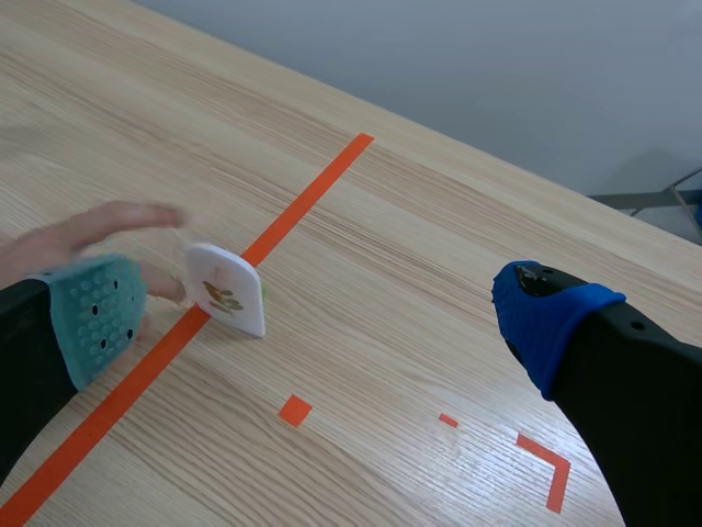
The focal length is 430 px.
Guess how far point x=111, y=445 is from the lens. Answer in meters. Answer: 0.30
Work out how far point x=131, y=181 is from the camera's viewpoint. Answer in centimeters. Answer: 44
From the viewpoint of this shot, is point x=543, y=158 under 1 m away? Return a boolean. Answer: false
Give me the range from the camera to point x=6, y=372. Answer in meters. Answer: 0.07
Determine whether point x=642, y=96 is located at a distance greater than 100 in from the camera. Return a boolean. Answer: false
